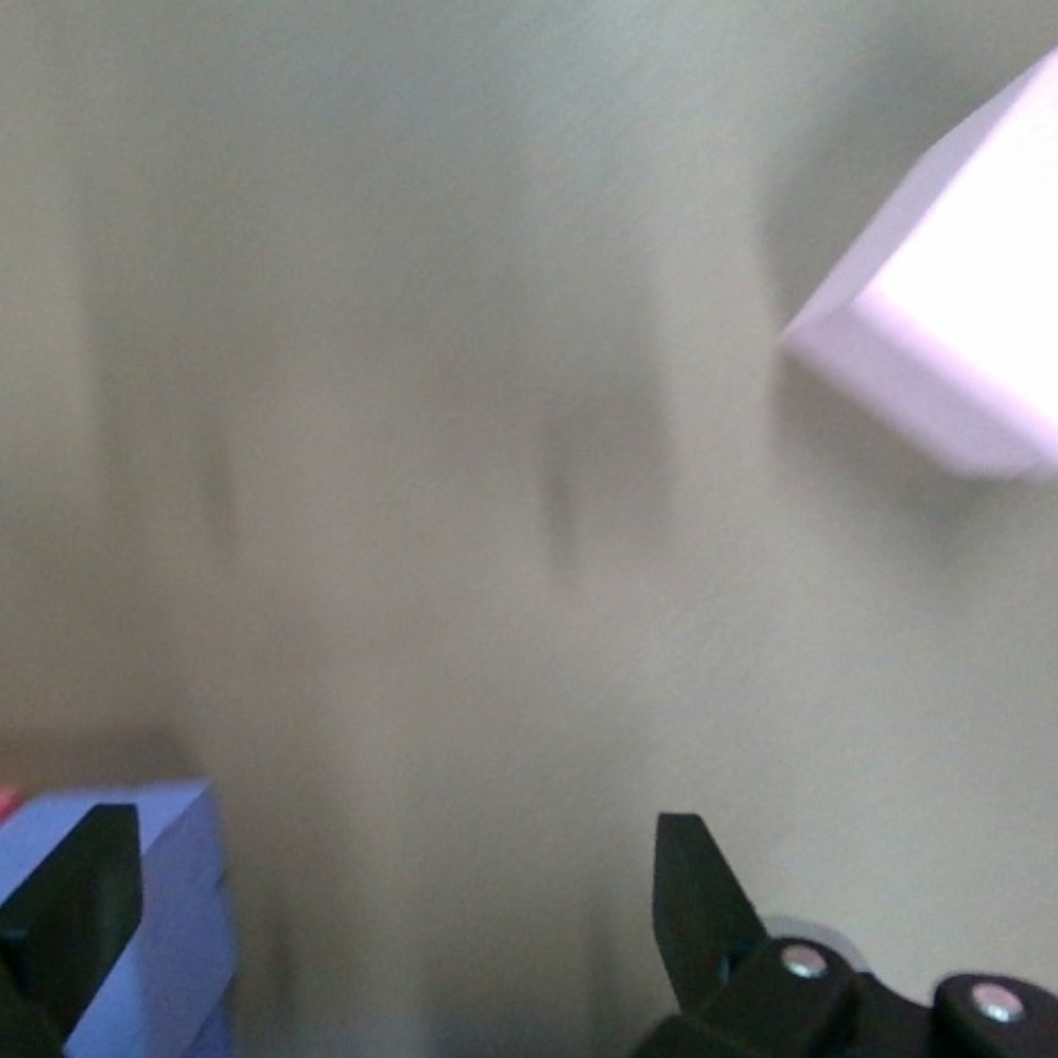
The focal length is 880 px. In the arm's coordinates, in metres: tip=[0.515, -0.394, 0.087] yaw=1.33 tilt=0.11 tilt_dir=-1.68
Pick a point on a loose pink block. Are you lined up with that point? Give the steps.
Loose pink block: at (1013, 267)
Where the gripper would land: (455, 705)
Error right in the image ≈ 0.118 m
Error up in the image ≈ 0.109 m
Image right, in the arm's axes = (cos(yaw), sin(yaw)) = (cos(1.33), sin(1.33)) = (0.238, 0.971)
Image up, in the arm's axes = (-sin(yaw), cos(yaw)) = (-0.971, 0.238)
Move = error right × image right + error up × image up = 0.118 × (0.238, 0.971) + 0.109 × (-0.971, 0.238) = (-0.078, 0.141) m
Goal = tip + move = (0.515, -0.394) + (-0.078, 0.141) = (0.437, -0.253) m
Distance to move = √((-0.078)² + 0.141²) = 0.161 m
Lined up (within 0.02 m)? 0.161 ≥ 0.02, so no
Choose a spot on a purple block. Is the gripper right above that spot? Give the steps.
Purple block: at (179, 928)
Where the gripper would land: (455, 705)
Error right in the image ≈ -0.073 m
Error up in the image ≈ -0.054 m
Image right, in the arm's axes = (cos(yaw), sin(yaw)) = (cos(1.33), sin(1.33)) = (0.238, 0.971)
Image up, in the arm's axes = (-sin(yaw), cos(yaw)) = (-0.971, 0.238)
Move = error right × image right + error up × image up = -0.073 × (0.238, 0.971) + (-0.054) × (-0.971, 0.238) = (0.035, -0.084) m
Goal = tip + move = (0.515, -0.394) + (0.035, -0.084) = (0.550, -0.478) m
Distance to move = √(0.035² + (-0.084)²) = 0.091 m
Lined up (within 0.02 m)? 0.091 ≥ 0.02, so no
